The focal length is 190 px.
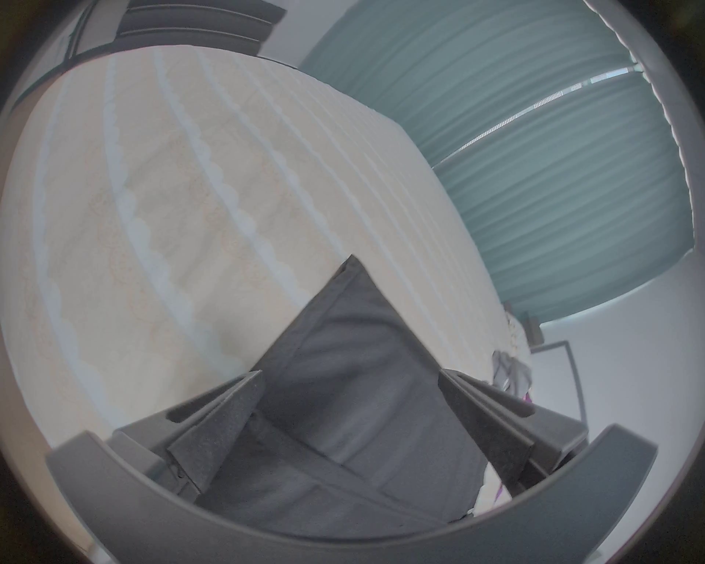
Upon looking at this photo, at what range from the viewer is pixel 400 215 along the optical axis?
35.0cm

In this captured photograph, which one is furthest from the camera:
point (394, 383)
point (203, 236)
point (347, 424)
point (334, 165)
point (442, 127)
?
point (442, 127)

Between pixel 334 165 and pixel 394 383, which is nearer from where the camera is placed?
pixel 394 383

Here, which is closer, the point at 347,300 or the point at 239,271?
the point at 239,271

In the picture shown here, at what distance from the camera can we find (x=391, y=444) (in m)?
0.157

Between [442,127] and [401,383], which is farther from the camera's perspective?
[442,127]

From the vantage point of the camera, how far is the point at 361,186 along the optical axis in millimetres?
288

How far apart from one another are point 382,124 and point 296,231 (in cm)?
76.9

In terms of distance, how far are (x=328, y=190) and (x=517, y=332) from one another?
4.875 ft

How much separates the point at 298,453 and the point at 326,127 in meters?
0.447

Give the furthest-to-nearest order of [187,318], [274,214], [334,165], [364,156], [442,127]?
[442,127] → [364,156] → [334,165] → [274,214] → [187,318]

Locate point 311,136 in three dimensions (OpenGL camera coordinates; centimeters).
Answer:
(-6.3, 22.6, -24.8)

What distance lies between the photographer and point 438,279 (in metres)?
0.377

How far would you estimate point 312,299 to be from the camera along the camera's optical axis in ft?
0.532

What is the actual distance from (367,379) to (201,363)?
13.7cm

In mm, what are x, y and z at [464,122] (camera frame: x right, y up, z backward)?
(786, 1115, -962)

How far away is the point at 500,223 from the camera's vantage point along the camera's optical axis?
1189mm

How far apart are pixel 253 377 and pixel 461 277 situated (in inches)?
22.61

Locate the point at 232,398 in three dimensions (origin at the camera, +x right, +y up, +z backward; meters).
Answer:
(-0.049, -0.047, -0.063)

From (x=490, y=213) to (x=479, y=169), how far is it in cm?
33.7

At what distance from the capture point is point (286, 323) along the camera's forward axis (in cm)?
14.0

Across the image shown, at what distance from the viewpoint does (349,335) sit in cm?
17.3

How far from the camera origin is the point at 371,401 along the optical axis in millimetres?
162
